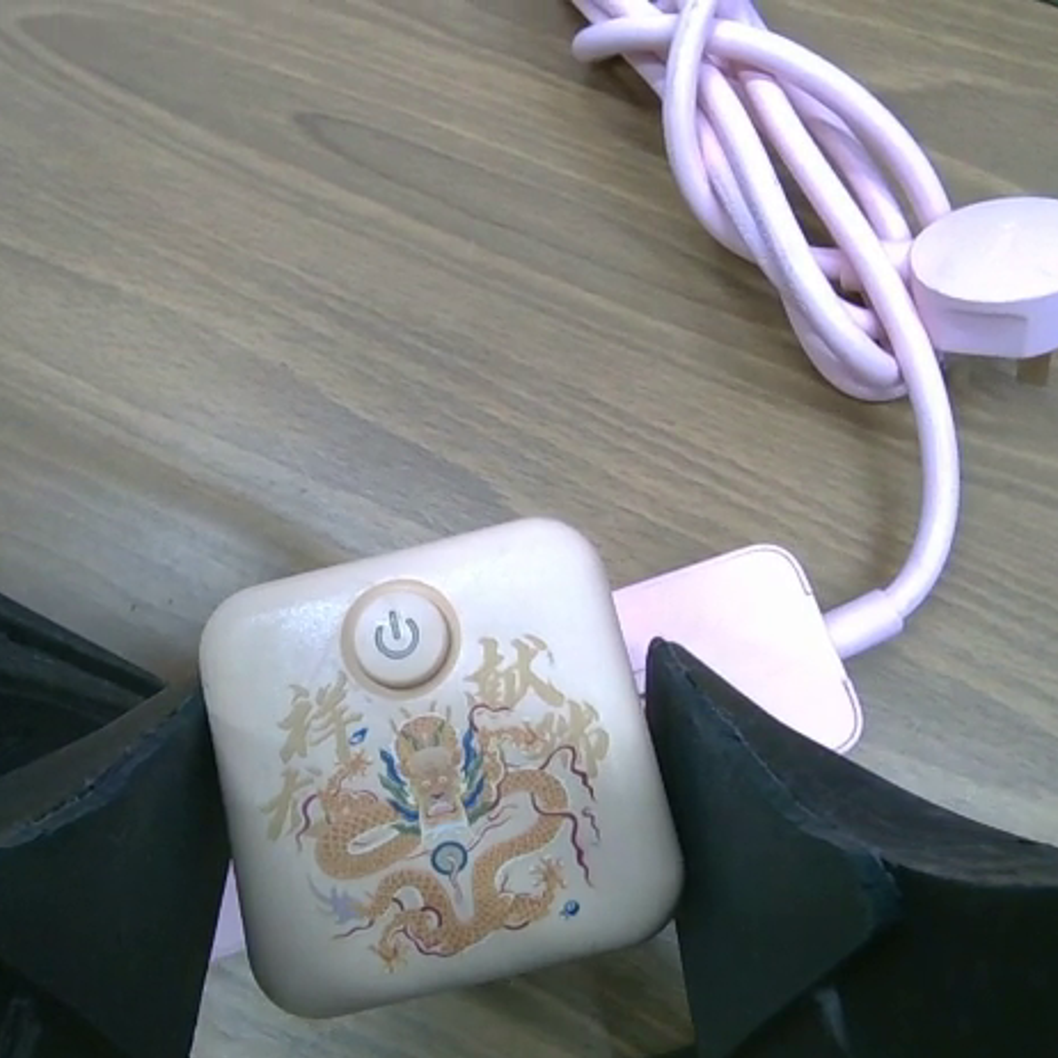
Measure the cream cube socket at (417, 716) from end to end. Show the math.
Physical span ≈ 5.7 cm
Opposite edges: (378, 558), (482, 980)
Span in the image = sqrt((482 - 378)^2 + (980 - 558)^2) = 435 px
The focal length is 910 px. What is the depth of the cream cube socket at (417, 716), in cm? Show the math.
Distance from the camera = focal length * physical span / span in the image = 910 * 5.7 / 435 = 11.9 cm
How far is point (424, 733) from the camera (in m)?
0.119
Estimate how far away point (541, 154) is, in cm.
26.2
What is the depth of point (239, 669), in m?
0.120
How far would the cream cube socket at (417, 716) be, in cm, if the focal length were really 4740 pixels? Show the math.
Distance from the camera = focal length * physical span / span in the image = 4740 * 5.7 / 435 = 62.1 cm
